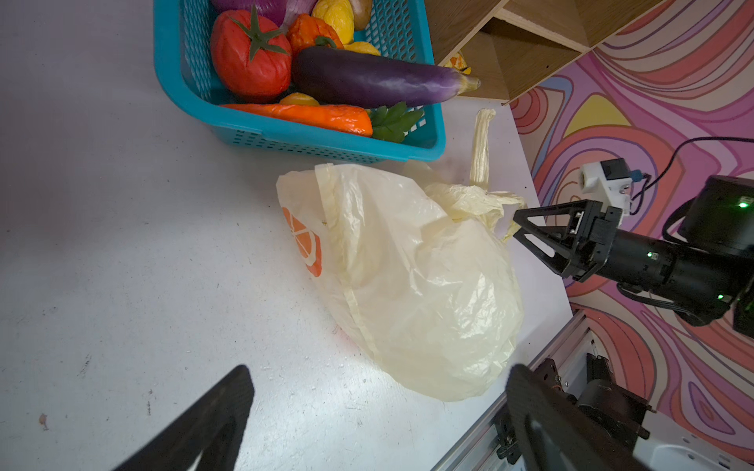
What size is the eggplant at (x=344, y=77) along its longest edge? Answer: 17.4 centimeters.
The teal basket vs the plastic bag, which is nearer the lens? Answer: The plastic bag.
